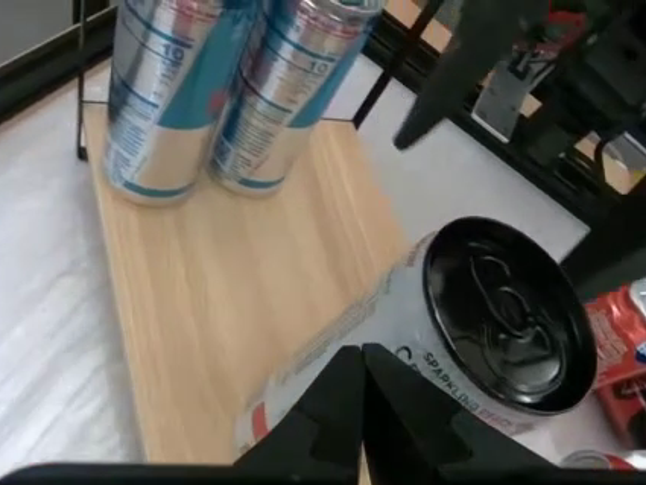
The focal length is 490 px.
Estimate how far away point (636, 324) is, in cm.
29.4
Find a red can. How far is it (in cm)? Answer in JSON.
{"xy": [642, 316], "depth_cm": 29.4}
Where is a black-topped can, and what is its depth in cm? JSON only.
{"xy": [473, 310], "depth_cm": 11.6}
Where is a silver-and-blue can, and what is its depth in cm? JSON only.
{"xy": [181, 37], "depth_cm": 18.4}
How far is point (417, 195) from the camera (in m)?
0.450
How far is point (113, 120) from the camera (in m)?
0.233
